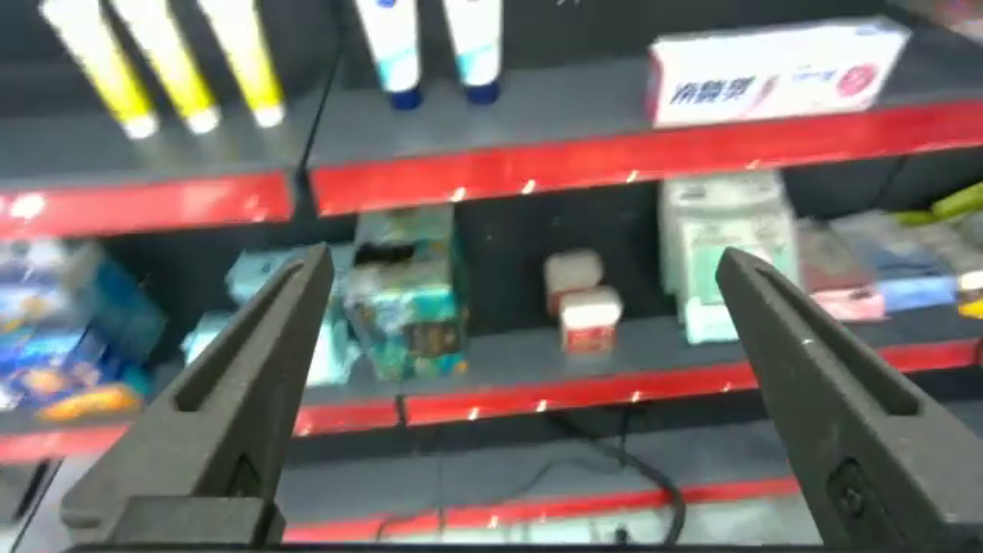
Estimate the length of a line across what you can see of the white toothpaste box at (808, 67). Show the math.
Actual size ≈ 19.8 cm
Opposite edges: (649, 84), (896, 59)
Apparent size = √((896 - 649)² + (84 - 59)²) = 248 px
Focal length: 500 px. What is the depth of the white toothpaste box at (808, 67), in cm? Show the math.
Distance from the camera = focal length · actual size / apparent size = 500 · 19.8 / 248 = 39.9 cm
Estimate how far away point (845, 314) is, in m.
0.754
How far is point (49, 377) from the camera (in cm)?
67.2
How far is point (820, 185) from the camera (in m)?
0.839
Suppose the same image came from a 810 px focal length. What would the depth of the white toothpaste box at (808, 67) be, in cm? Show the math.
Distance from the camera = focal length · actual size / apparent size = 810 · 19.8 / 248 = 64.7 cm
